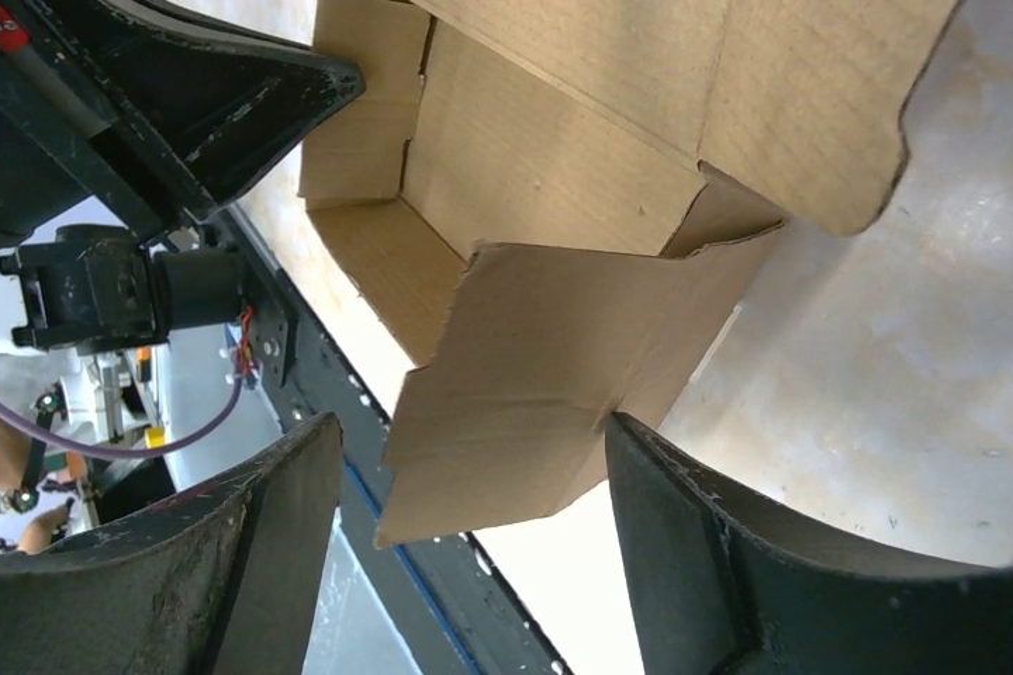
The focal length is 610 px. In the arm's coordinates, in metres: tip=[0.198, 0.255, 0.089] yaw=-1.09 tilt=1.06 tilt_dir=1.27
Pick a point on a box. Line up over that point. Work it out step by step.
Box: at (570, 162)
Spot straight below the gripper: (664, 375)
Error right in the image ≈ -0.042 m
Error up in the image ≈ 0.068 m
Image right, in the arm's axes = (cos(yaw), sin(yaw)) = (cos(-1.09), sin(-1.09)) = (0.462, -0.887)
Image up, in the arm's axes = (-sin(yaw), cos(yaw)) = (0.887, 0.462)
Move = error right × image right + error up × image up = -0.042 × (0.462, -0.887) + 0.068 × (0.887, 0.462) = (0.041, 0.069) m
Goal = tip + move = (0.198, 0.255) + (0.041, 0.069) = (0.239, 0.324) m
Length of the move = √(0.041² + 0.069²) = 0.080 m
Lined up before moving (within 0.02 m)? 0.080 ≥ 0.02, so no
